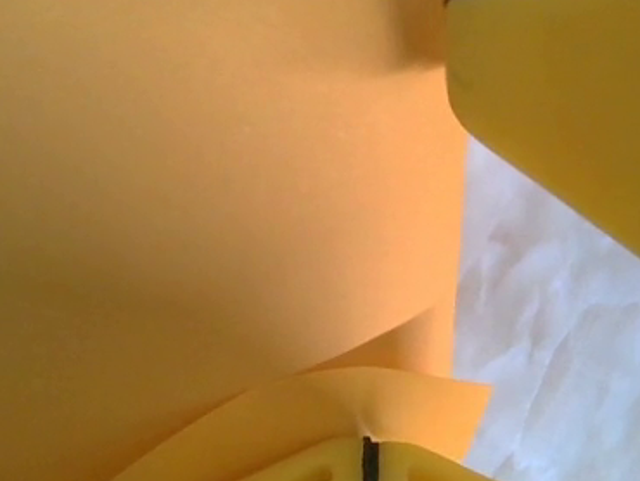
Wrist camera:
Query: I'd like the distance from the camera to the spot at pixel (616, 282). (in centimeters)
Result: About 13.4 centimeters
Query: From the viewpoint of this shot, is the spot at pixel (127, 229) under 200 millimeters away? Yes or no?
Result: Yes
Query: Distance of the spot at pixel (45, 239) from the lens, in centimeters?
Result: About 6.3 centimeters
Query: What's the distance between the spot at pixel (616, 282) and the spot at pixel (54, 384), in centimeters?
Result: About 10.9 centimeters
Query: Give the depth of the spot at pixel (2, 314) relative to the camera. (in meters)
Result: About 0.062 meters
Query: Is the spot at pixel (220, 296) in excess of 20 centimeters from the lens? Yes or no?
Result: No
